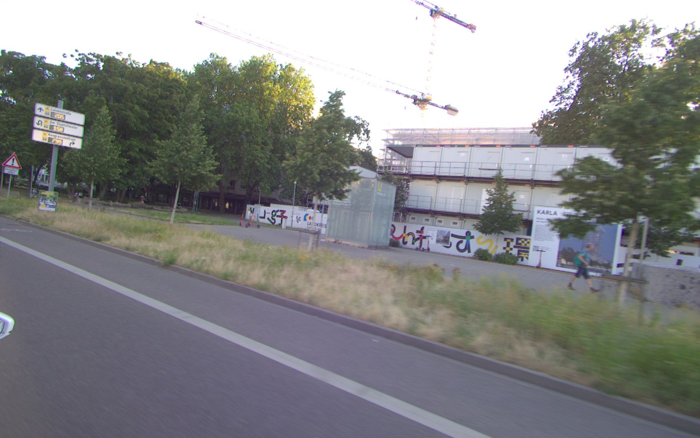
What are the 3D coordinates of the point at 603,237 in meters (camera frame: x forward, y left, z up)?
(23.01, -16.10, -0.55)

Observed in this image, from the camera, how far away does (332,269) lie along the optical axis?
930 cm

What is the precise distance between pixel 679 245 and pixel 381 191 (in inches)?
654

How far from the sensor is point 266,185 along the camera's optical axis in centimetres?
5168

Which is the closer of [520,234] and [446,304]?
[446,304]

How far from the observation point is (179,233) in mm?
15939

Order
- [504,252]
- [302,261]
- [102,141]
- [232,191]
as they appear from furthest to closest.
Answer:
[232,191]
[504,252]
[102,141]
[302,261]

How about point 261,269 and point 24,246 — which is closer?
point 261,269

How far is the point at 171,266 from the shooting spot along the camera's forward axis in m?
8.53

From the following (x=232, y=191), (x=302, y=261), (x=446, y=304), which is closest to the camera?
(x=446, y=304)

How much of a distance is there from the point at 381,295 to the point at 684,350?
4.47 m

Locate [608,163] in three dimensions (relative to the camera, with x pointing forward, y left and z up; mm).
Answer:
(8314, -5935, 1451)

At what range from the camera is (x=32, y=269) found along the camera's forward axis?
22.4 feet

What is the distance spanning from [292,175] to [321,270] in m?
5.27

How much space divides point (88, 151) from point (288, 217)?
2031 centimetres

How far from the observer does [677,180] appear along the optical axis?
20.8 ft

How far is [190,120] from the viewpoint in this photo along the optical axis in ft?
58.3

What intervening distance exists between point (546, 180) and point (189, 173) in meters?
23.1

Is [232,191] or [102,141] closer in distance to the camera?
[102,141]

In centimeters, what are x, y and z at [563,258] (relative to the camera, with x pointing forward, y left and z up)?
(2416, -1420, -195)

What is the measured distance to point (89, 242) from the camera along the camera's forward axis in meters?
10.9

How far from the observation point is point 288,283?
7394mm

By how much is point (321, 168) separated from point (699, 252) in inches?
971
